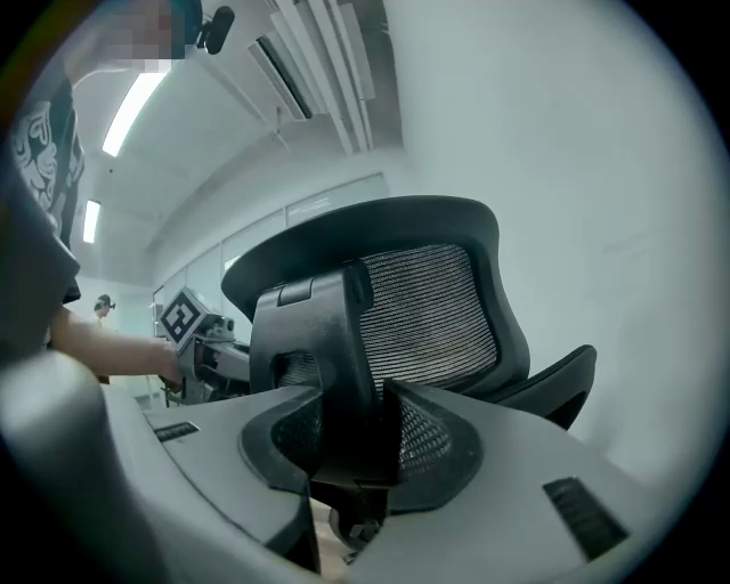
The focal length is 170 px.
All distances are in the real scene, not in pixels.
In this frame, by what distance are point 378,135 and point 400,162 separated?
1.672 feet

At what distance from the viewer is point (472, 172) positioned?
54.4cm

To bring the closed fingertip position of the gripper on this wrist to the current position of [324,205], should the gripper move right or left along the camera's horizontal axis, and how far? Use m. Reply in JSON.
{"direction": "left", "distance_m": 0.398}

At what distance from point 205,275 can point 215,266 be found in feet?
0.801

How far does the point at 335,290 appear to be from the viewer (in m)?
0.098

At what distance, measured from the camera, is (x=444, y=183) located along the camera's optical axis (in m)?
0.848

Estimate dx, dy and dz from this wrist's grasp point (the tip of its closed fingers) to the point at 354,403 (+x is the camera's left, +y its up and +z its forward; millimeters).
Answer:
(-1, -6, -26)

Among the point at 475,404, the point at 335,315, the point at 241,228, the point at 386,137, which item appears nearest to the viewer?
the point at 475,404

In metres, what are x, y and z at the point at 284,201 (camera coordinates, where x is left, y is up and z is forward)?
(0.896, 0.978, 1.684)

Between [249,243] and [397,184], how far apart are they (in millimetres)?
1736

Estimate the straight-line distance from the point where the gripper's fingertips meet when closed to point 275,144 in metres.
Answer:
2.843

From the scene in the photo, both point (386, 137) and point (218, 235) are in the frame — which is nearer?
point (386, 137)

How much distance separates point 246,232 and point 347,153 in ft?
4.805

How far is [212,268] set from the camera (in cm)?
186.0

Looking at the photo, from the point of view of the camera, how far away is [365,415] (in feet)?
0.259

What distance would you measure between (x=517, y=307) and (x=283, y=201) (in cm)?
214.4

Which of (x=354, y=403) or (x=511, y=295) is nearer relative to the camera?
(x=354, y=403)

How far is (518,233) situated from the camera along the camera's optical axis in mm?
406

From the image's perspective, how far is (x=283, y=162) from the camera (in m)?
1.749

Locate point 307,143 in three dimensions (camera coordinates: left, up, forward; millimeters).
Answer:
(721, 1815, 1696)

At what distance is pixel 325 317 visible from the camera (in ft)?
0.312

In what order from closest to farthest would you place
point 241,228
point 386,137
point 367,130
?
point 367,130 < point 386,137 < point 241,228

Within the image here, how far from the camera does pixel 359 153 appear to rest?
155.4 centimetres

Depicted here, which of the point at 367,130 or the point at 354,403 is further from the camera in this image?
the point at 367,130

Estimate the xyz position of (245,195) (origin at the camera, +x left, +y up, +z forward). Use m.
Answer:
(1.572, 1.236, 1.832)

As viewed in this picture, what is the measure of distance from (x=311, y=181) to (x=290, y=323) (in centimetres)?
200.9

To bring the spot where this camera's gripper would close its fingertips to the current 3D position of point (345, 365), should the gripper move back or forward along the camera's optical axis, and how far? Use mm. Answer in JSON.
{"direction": "back", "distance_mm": 21}
